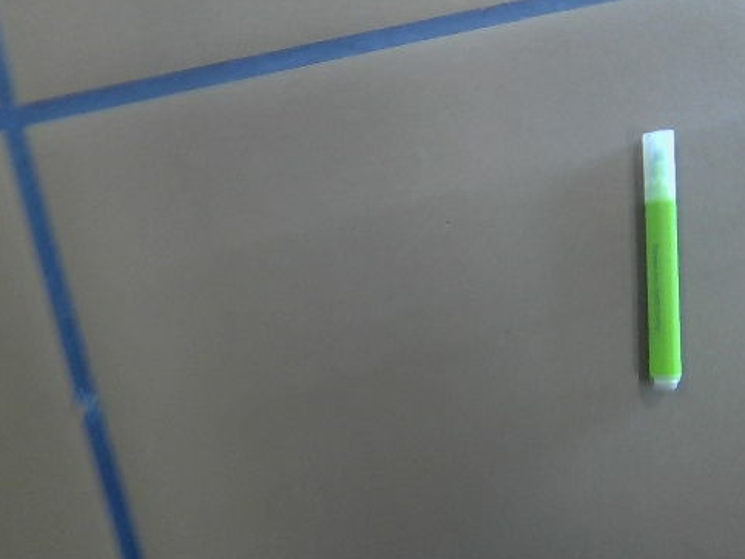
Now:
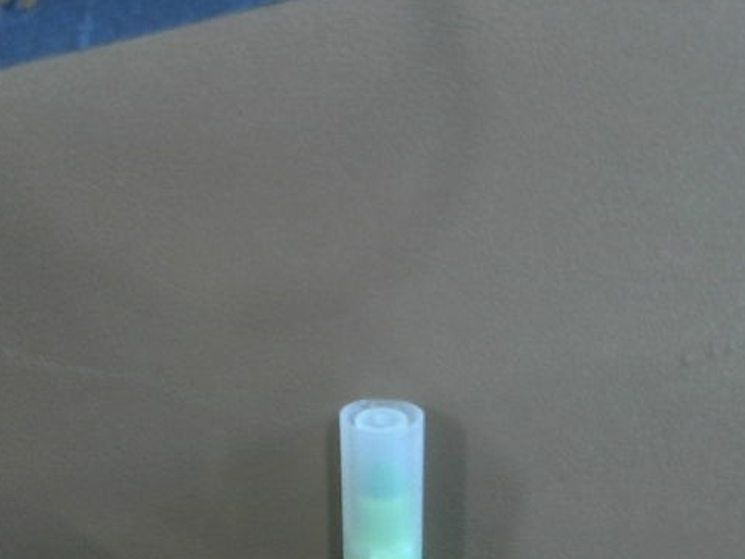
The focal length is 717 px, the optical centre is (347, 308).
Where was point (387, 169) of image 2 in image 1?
[508, 214]
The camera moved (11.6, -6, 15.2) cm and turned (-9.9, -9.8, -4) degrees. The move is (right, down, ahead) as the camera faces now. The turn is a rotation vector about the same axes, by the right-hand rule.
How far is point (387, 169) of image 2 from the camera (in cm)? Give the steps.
Same point in image 1: (508, 214)
Lens distortion: small
With the camera's turn undone = (508, 214) rotated by (9.9, 9.8, 4) degrees = (664, 91)
Shift in x = 664 - 387 = 277 px
Pixels from centre = 664 - 347 = 317 px
Depth = (focal length × move right - pixels from centre × move ahead) / shift = (717 × 11.6 - 317 × 15.2) / 277 = (8317.2 - 4818.4) / 277 = 3498.8 / 277 = 12.6 cm
